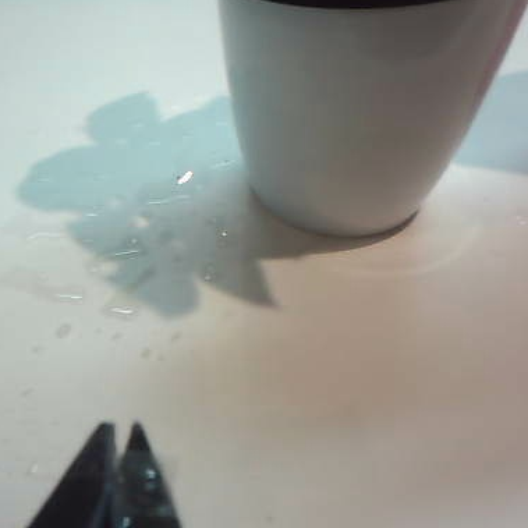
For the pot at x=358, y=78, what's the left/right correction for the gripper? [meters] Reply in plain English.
The left-right offset of the pot at x=358, y=78 with respect to the end effector is 0.071 m to the right.

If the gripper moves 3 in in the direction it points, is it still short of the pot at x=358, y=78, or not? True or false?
True

